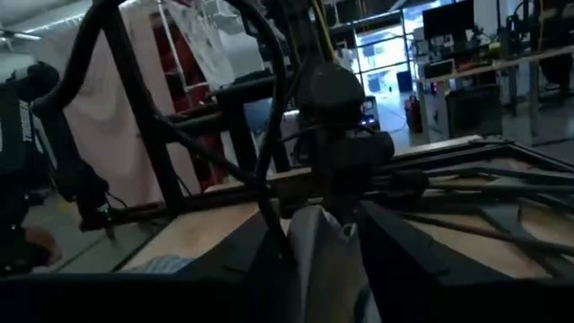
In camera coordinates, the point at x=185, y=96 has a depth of 231 cm.
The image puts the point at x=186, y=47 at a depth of 222 cm.
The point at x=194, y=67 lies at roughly 229 cm from the camera.
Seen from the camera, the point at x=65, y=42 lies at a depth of 230 cm.
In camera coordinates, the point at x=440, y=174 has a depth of 54 cm.
